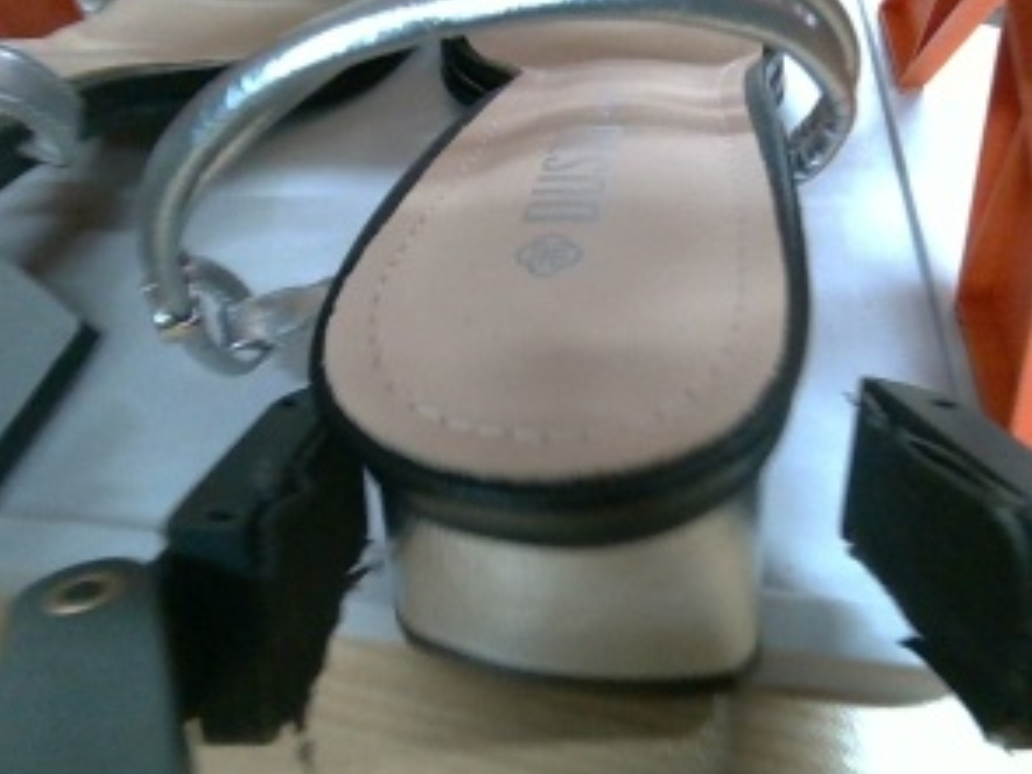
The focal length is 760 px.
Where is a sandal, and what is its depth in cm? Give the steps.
Pixel: (561, 313)
Edge pixels: (143, 227), (804, 349)
Apparent span = sqrt((804 - 143)^2 + (349 - 227)^2) = 672 px
True span: about 7.1 cm
Depth = focal length * true span / apparent span = 760 * 7.1 / 672 = 8.0 cm
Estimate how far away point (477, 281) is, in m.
0.09
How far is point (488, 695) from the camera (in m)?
0.12
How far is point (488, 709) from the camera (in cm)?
11.5
